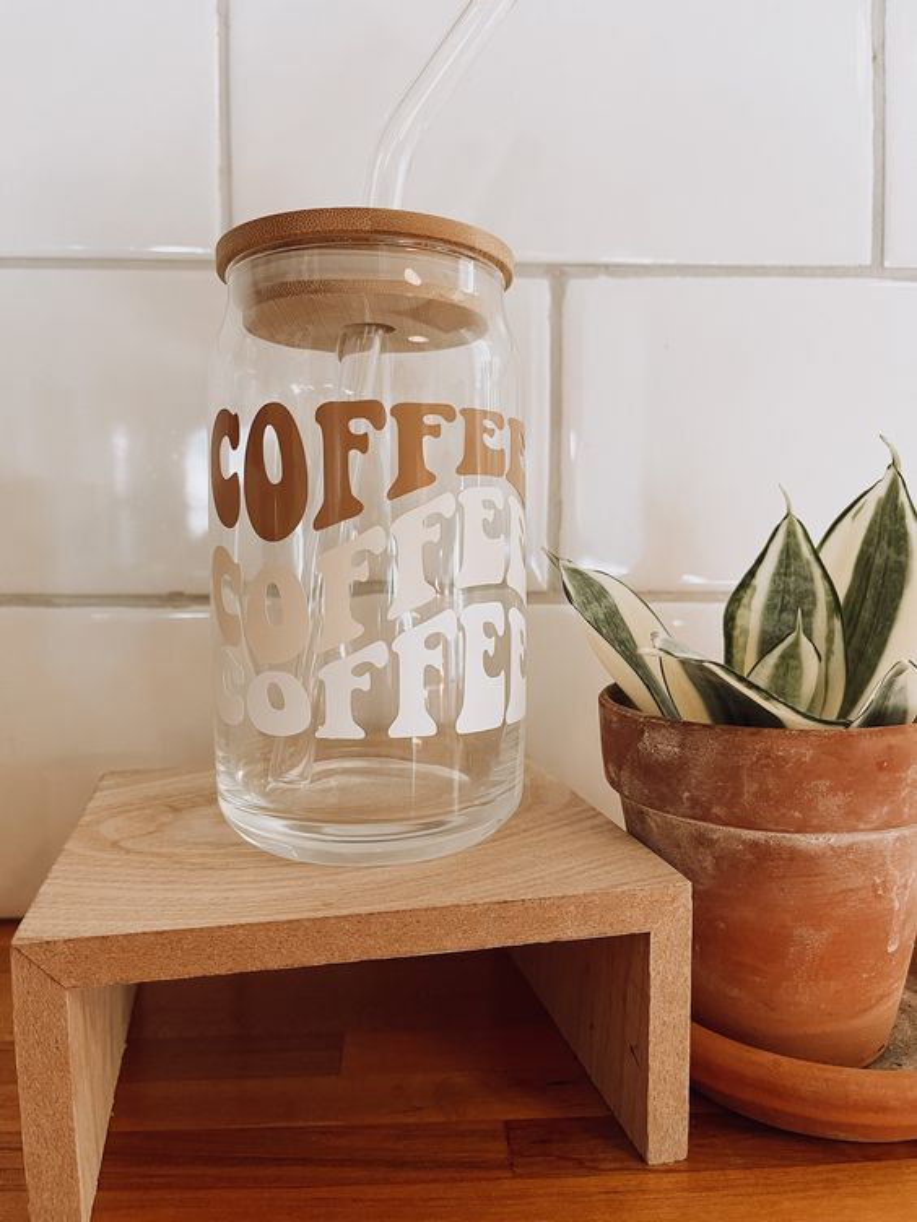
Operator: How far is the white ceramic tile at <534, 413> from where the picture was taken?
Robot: around 14.7 in
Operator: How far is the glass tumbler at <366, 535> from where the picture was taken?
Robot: around 10.3 in
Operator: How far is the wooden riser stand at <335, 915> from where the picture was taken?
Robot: around 9.1 in
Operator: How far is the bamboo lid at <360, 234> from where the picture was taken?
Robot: around 10.0 in
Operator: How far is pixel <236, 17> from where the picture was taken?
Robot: around 14.1 in
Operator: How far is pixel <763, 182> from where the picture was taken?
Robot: around 14.7 in
